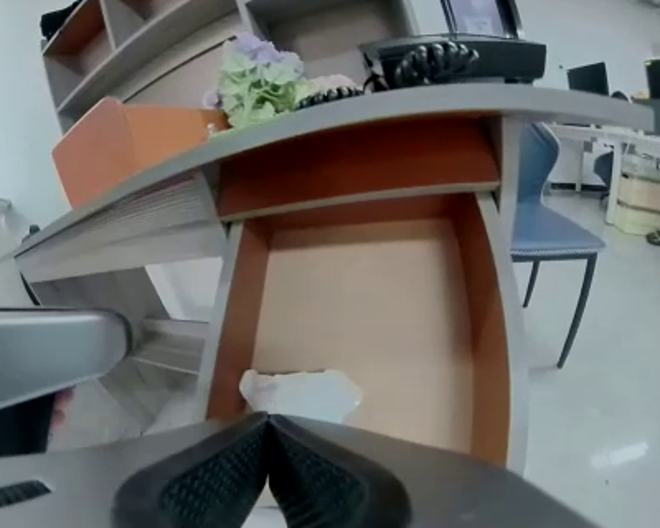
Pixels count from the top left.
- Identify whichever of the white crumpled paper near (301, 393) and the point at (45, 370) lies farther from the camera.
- The white crumpled paper near (301, 393)
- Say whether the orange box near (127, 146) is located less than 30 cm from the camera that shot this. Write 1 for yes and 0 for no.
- 1
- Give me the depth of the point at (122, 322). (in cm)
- About 7.8 cm
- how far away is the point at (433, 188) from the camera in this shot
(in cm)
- About 16.9 cm
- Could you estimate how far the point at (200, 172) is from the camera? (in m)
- About 0.177 m
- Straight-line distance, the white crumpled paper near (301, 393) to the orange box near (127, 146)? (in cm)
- About 25.6 cm
